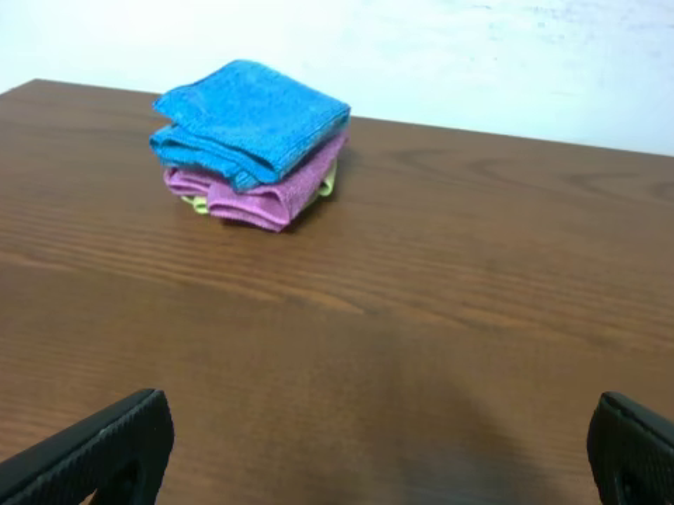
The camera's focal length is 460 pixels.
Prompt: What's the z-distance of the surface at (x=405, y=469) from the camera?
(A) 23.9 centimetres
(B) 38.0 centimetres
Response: (A)

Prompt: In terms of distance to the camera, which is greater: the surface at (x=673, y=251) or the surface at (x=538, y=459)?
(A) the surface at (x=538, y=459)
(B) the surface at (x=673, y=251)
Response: (B)

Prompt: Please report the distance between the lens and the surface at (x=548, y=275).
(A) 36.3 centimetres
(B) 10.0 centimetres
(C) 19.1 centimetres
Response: (A)

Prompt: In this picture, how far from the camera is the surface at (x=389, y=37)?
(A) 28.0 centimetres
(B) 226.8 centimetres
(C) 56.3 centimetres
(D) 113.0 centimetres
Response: (C)

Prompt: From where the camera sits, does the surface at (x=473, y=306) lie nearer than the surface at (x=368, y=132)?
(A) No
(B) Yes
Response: (B)

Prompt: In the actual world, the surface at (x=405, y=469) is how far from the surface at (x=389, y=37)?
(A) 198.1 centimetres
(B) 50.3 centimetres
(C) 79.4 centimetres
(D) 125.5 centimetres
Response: (B)

